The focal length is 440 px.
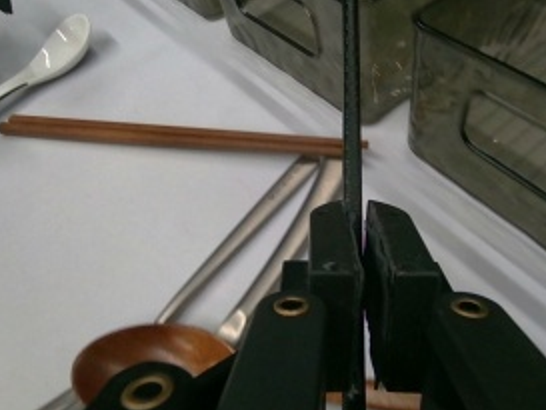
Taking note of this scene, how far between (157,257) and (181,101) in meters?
0.118

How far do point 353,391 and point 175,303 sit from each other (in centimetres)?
14.1

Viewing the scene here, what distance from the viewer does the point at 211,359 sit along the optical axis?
17.0cm

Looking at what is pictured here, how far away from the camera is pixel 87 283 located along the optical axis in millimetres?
229

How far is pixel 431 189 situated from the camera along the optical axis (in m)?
0.211

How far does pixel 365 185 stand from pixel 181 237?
0.099m

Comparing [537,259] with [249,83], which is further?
[249,83]

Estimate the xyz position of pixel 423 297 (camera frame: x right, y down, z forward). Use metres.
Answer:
(0.025, 0.015, 0.071)

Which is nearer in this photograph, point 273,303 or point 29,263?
point 273,303

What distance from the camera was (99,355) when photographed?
0.179 metres

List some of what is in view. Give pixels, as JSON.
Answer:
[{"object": "stick", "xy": [351, 85]}]

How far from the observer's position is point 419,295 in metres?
0.071

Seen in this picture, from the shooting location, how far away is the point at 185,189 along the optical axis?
0.820 feet

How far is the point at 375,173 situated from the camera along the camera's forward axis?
226 millimetres

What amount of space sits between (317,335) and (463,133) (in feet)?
0.487

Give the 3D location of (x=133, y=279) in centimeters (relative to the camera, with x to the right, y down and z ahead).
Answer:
(-6.9, 3.7, 22.3)

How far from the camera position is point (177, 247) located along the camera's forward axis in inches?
8.98
